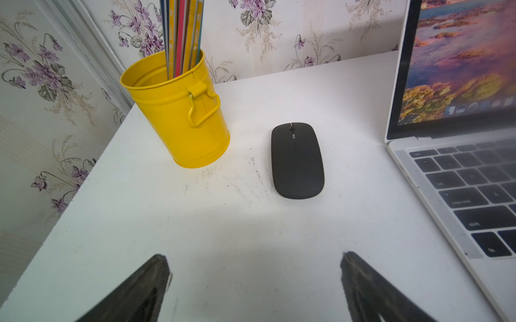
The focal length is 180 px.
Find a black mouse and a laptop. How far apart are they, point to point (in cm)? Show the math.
Black mouse: at (298, 170), depth ≈ 19.7 cm
Laptop: at (450, 136), depth ≈ 20.2 cm
Offset in the image plane ≈ 17.5 cm
Depth offset = 20.2 - 19.7 = 0.5 cm
Distance = √(offset in the image plane² + depth offset²) = √(17.5² + 0.5²) = 17.5 cm
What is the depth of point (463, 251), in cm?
13.8
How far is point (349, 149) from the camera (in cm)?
22.6
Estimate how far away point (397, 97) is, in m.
0.19
